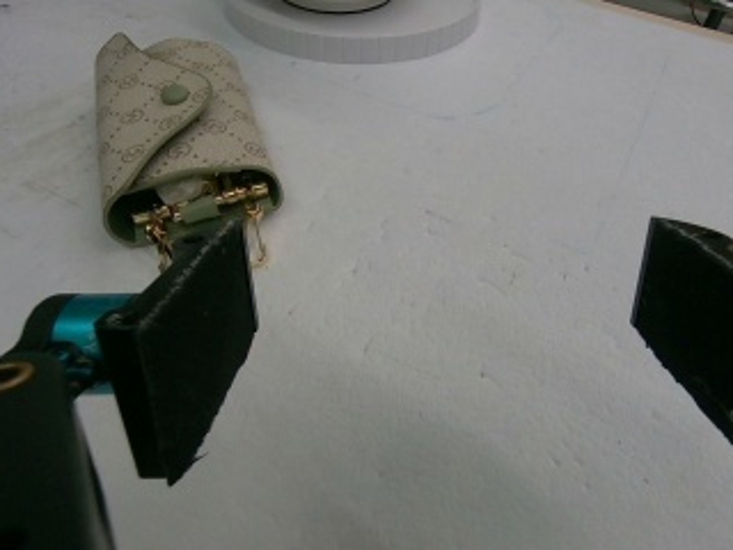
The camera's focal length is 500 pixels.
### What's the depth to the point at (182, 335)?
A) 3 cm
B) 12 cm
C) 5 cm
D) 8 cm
D) 8 cm

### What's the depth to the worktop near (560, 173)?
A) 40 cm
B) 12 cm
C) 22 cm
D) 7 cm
C) 22 cm

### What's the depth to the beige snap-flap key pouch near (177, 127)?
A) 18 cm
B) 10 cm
A) 18 cm

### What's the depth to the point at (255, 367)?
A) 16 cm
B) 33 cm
A) 16 cm

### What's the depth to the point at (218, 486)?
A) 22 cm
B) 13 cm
B) 13 cm

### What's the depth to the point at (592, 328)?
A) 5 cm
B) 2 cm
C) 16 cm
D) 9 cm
C) 16 cm

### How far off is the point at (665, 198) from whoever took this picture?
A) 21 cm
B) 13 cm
A) 21 cm

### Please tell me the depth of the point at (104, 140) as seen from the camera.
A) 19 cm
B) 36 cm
A) 19 cm

